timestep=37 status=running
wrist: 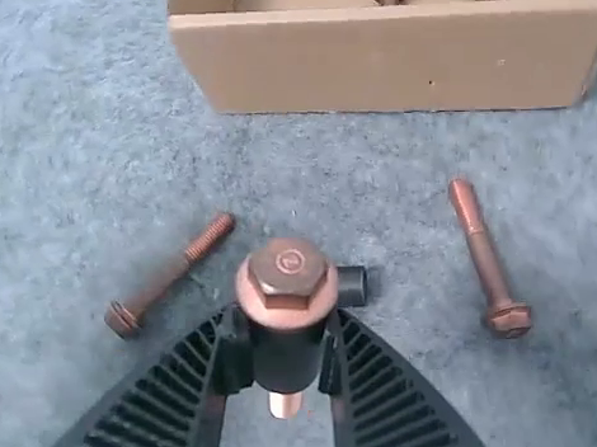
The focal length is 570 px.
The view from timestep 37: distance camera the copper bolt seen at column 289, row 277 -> Roughly 117mm
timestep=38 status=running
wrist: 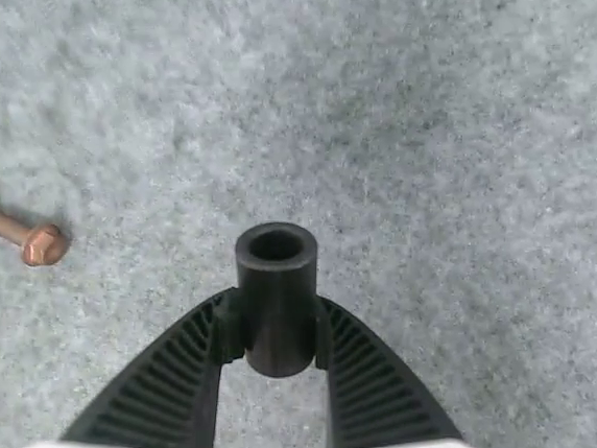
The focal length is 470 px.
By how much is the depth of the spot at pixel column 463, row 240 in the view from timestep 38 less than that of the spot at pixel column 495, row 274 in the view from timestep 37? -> 40mm
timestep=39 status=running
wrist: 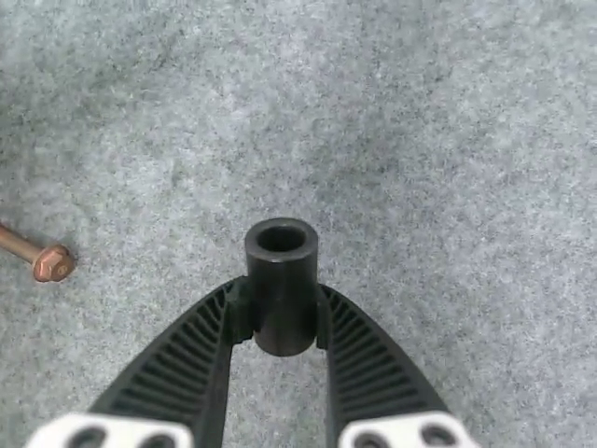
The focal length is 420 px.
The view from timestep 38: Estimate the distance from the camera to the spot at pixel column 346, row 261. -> Roughly 205mm
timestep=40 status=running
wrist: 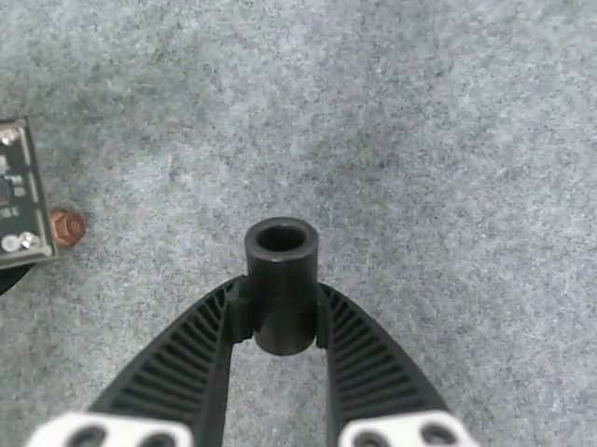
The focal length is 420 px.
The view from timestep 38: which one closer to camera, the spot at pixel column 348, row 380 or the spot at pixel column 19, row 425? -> The spot at pixel column 348, row 380
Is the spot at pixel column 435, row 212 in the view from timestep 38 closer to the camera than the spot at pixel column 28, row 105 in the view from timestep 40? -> Yes
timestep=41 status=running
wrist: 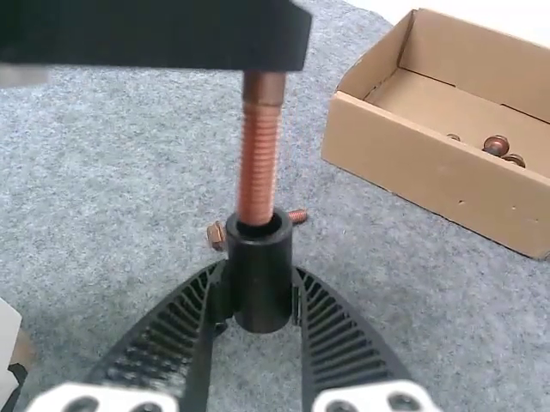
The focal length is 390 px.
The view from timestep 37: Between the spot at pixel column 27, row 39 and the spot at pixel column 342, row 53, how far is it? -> Roughly 226mm
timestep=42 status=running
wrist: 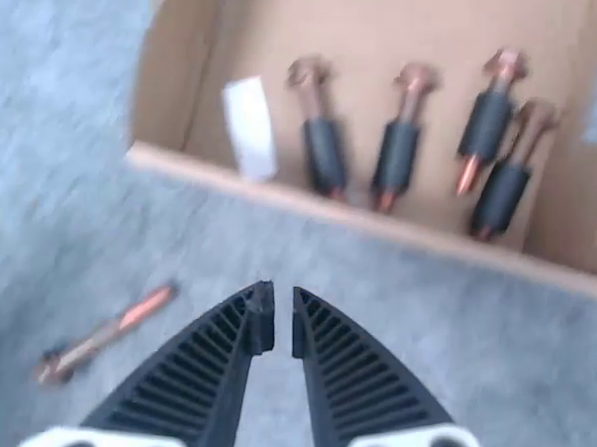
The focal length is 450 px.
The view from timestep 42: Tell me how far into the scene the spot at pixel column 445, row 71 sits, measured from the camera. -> Roughly 235mm
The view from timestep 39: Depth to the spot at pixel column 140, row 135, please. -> Roughly 234mm
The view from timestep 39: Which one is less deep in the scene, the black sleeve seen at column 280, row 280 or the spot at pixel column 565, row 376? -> The black sleeve seen at column 280, row 280
